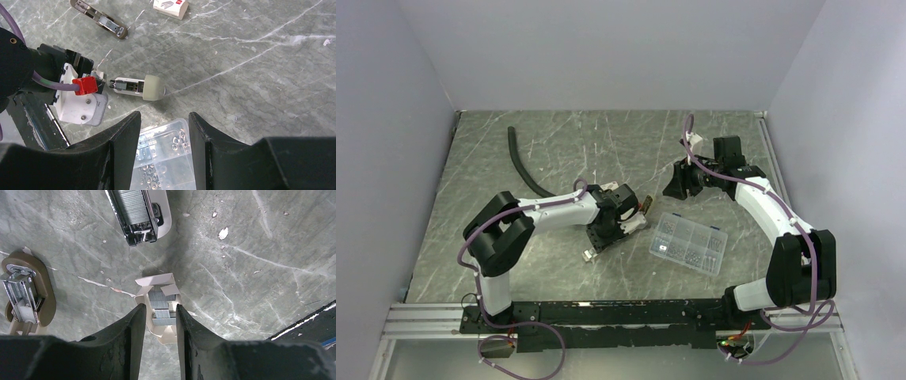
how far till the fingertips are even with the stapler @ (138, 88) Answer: approximately 4.4 inches
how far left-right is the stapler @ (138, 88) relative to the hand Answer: left by 1.9 inches
